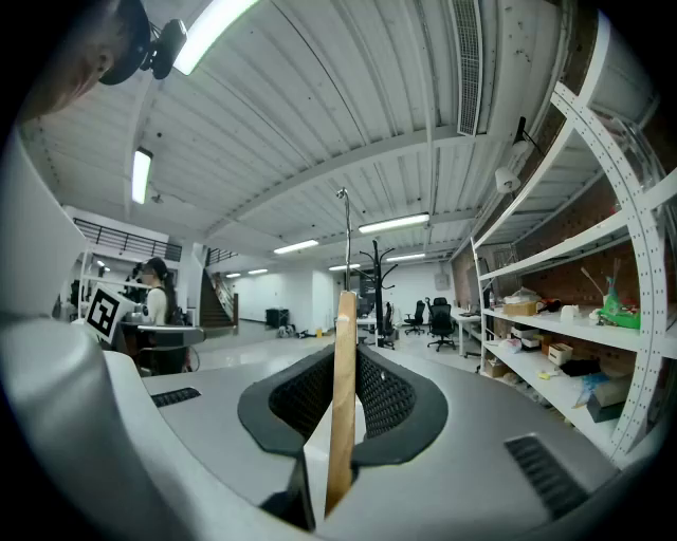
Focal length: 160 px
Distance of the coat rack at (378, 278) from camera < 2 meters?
Yep.
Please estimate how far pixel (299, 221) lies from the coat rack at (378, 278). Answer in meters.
2.58 meters.
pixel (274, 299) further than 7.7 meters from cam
Nope.
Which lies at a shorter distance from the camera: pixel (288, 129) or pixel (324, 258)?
Pixel (288, 129).
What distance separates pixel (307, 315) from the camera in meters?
5.47 meters.
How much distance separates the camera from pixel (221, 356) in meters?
2.82 meters.
